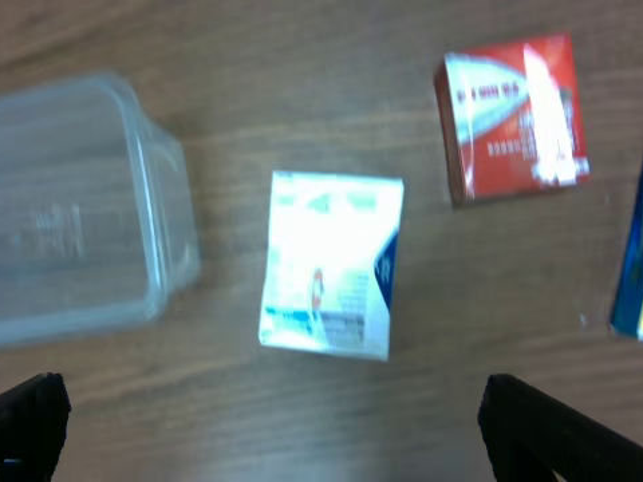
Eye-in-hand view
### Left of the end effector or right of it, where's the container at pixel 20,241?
Left.

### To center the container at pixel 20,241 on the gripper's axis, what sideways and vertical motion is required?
Left 19.9 centimetres, down 7.4 centimetres.

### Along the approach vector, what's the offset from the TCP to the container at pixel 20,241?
23.9 centimetres.

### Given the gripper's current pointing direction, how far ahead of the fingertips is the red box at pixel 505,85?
20.1 centimetres.

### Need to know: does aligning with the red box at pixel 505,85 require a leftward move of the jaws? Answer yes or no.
No.

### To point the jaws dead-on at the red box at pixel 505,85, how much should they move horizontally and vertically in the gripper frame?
Right 14.0 centimetres, up 4.8 centimetres.

